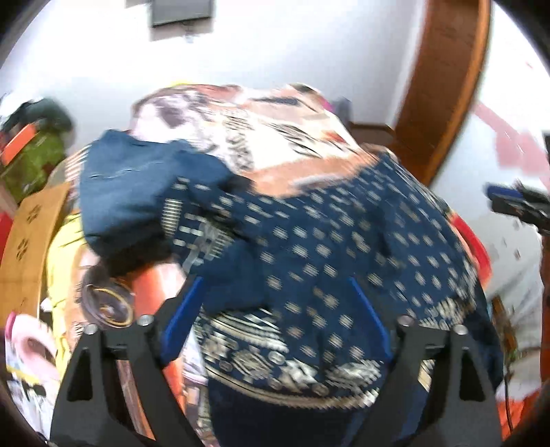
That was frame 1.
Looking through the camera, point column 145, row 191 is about 238 millimetres away.
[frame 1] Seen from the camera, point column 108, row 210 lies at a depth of 205 millimetres.
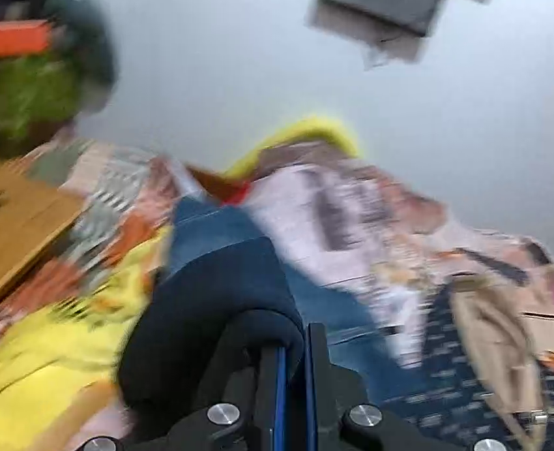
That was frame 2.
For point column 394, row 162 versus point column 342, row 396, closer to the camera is point column 342, row 396.
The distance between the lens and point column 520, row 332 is 487 millimetres.
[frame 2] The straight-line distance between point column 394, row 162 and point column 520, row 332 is 1089 millimetres.
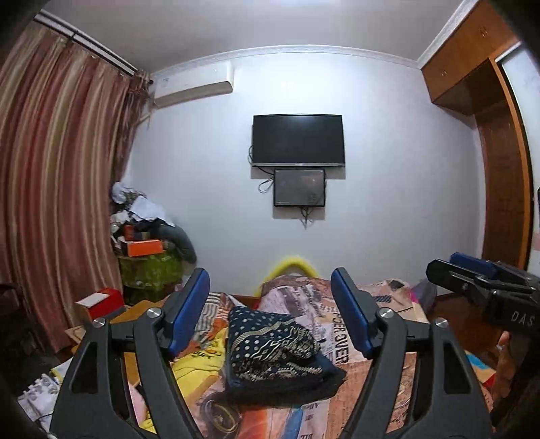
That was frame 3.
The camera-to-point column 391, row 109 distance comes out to 1473 millimetres.
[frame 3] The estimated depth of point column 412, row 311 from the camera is 725 millimetres.
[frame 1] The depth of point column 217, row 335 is 222 millimetres.
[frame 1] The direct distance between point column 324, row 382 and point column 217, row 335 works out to 137 millimetres.
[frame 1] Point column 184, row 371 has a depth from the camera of 213 millimetres.
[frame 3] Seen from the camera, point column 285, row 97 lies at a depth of 1574 millimetres.
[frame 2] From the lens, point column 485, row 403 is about 378 millimetres away.
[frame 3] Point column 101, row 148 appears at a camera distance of 1253 millimetres.
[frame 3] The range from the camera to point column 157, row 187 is 1747 millimetres.
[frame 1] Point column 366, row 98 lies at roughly 1694 millimetres from the camera.
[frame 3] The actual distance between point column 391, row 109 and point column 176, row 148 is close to 2030 millimetres.
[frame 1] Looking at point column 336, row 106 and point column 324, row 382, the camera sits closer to point column 324, row 382.
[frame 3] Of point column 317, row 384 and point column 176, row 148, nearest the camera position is point column 317, row 384.
